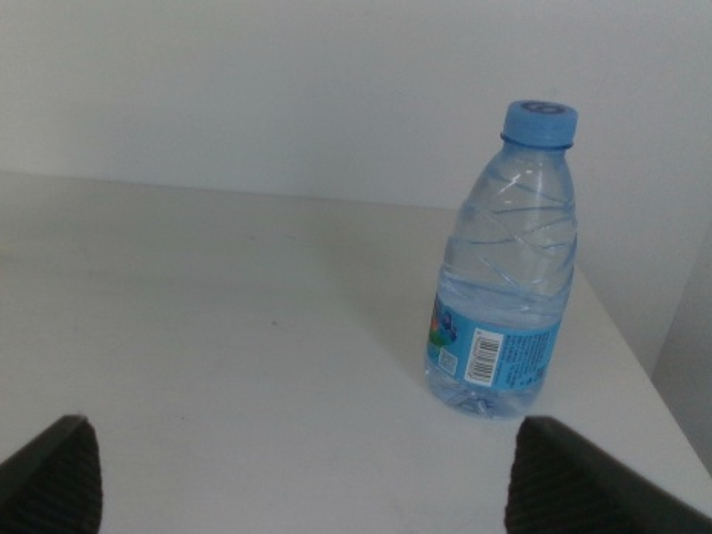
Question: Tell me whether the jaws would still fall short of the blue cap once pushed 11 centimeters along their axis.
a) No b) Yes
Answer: b) Yes

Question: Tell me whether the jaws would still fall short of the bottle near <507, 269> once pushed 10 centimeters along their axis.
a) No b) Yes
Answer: b) Yes

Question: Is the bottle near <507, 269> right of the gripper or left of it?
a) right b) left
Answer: a) right

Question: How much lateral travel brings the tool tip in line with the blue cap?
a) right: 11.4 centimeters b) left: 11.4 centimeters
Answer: a) right: 11.4 centimeters

